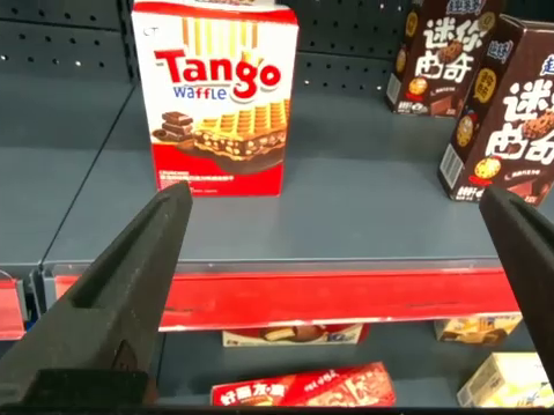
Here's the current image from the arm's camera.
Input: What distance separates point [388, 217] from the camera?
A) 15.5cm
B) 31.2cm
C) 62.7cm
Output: B
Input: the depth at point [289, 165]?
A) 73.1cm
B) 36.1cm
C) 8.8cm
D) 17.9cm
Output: B
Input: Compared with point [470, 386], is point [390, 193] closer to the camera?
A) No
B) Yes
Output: B
